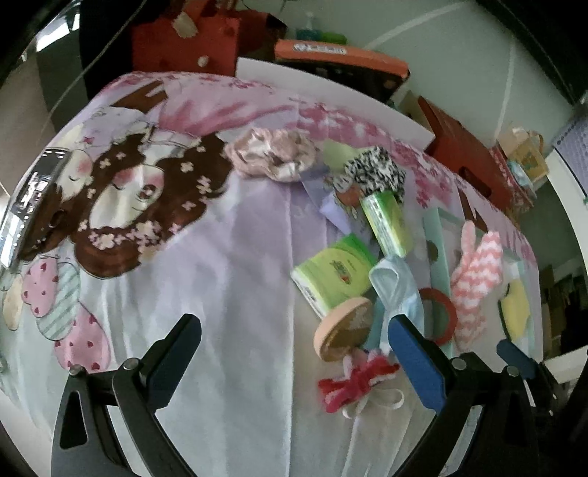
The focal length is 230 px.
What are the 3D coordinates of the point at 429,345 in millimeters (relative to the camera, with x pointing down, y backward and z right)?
(38, -74, 56)

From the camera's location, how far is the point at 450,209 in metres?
0.293

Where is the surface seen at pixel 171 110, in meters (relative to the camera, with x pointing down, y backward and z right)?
(-0.194, -0.229, -0.166)

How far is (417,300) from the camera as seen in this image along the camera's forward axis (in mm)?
147

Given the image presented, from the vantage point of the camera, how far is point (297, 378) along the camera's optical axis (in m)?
0.144

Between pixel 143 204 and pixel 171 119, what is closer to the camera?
pixel 143 204

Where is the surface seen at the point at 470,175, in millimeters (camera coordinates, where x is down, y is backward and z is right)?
(-194, -414, 449)

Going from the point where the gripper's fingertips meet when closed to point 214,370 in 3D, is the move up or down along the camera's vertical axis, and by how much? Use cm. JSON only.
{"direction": "down", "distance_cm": 4.6}

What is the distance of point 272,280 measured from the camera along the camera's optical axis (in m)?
0.172

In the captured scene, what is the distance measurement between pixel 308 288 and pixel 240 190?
11.1cm

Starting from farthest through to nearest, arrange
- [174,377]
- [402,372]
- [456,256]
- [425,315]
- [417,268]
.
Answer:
1. [456,256]
2. [417,268]
3. [425,315]
4. [402,372]
5. [174,377]

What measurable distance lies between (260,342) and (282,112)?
294 millimetres

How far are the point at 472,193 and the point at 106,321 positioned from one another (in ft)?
1.953

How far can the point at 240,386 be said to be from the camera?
0.132 metres

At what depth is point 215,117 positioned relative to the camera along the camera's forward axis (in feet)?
0.790

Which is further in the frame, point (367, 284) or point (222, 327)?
point (367, 284)

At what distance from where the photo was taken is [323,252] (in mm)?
170

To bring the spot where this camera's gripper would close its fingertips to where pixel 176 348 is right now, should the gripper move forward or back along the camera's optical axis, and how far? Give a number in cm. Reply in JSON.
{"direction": "back", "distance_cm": 5.2}

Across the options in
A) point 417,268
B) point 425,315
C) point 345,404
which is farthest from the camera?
point 417,268

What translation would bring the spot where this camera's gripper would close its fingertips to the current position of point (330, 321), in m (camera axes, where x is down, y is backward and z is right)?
(0.007, -0.002, 0.023)

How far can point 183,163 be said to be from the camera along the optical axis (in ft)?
0.647

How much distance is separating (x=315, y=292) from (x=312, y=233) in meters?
0.064

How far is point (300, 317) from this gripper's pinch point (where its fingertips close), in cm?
3.7

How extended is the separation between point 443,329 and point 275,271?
169 millimetres

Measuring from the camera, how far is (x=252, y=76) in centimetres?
32.3

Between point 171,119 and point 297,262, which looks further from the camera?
point 171,119

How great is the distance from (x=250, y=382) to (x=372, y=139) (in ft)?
1.172
